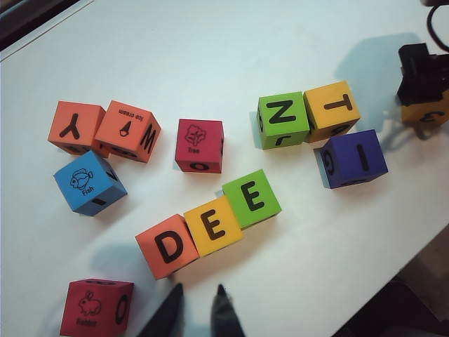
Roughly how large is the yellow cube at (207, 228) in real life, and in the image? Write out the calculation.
True span ~ 5.0 cm
Edge pixels: (191, 235), (235, 216)
Span in pixels = sqrt((235 - 191)**2 + (235 - 216)**2) = 48 px
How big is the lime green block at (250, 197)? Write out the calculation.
True span ~ 5.0 cm
Edge pixels: (241, 178), (261, 219)
Span in pixels = sqrt((261 - 241)**2 + (219 - 178)**2) = 46 px
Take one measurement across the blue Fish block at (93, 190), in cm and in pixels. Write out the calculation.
True span ~ 6.6 cm
Edge pixels: (74, 161), (104, 208)
Span in pixels = sqrt((104 - 74)**2 + (208 - 161)**2) = 56 px
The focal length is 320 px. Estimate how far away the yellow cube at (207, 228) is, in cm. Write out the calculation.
Distance = focal length * true span / span in pixels = 320 * 5.0 / 48 = 33.3 cm
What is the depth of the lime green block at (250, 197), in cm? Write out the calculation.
Distance = focal length * true span / span in pixels = 320 * 5.0 / 46 = 34.8 cm
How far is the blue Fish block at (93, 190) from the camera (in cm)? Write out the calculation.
Distance = focal length * true span / span in pixels = 320 * 6.6 / 56 = 37.7 cm
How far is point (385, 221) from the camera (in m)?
0.384
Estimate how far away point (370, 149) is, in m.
0.355
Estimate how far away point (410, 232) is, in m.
0.381
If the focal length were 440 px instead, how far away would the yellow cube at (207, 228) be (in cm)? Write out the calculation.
Distance = focal length * true span / span in pixels = 440 * 5.0 / 48 = 45.8 cm
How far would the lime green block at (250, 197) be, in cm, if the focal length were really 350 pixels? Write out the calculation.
Distance = focal length * true span / span in pixels = 350 * 5.0 / 46 = 38.0 cm
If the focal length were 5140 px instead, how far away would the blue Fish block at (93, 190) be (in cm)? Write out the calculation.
Distance = focal length * true span / span in pixels = 5140 * 6.6 / 56 = 605.8 cm
